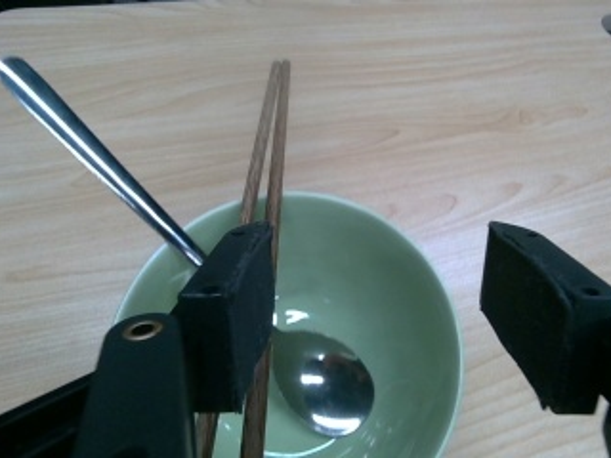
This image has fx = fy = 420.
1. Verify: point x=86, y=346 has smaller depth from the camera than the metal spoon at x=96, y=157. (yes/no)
no
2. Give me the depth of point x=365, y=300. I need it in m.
about 0.192m
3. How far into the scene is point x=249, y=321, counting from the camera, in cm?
about 8.2cm
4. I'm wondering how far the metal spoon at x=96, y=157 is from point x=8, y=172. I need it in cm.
about 15.6cm
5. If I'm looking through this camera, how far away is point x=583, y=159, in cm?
about 28.5cm
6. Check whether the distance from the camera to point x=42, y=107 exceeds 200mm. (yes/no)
no
